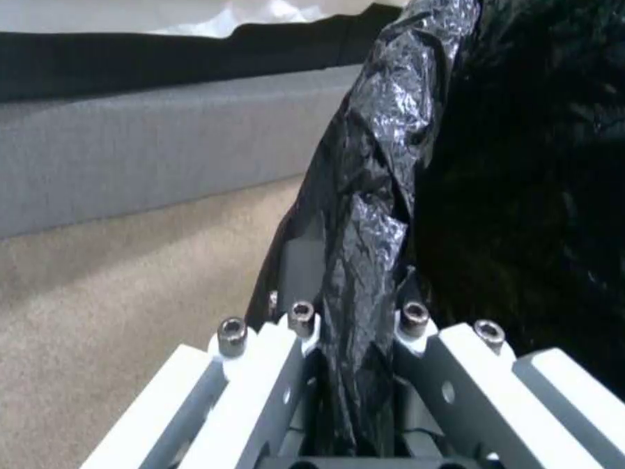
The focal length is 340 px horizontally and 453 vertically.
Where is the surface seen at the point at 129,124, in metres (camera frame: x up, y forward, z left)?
(0.099, 0.401, 0.219)

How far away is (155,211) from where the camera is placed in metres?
0.537

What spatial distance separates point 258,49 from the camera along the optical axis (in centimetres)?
48.0

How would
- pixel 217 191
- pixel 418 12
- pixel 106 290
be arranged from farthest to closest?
1. pixel 217 191
2. pixel 106 290
3. pixel 418 12

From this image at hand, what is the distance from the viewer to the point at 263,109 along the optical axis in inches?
20.99

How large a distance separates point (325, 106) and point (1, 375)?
1.820ft

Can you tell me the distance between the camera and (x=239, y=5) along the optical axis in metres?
0.382

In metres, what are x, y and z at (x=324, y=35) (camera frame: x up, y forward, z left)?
(0.249, 0.563, -0.020)

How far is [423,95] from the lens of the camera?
0.421ft

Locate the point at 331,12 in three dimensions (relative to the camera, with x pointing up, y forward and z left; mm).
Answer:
(252, 507, -28)

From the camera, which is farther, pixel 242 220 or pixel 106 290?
pixel 242 220

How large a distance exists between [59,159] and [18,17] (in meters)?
0.144

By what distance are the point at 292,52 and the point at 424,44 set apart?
0.436 meters

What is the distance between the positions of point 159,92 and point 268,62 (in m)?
0.171

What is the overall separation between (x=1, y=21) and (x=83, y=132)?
12.7 cm

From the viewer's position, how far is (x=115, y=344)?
422 mm

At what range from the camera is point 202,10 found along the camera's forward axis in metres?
0.348

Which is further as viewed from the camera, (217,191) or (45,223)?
(217,191)

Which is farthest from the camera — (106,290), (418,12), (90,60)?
(106,290)

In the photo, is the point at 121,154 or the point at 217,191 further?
the point at 217,191

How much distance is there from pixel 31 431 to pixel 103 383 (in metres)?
0.070

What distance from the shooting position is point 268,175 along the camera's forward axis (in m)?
0.659

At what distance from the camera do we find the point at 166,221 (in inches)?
21.48
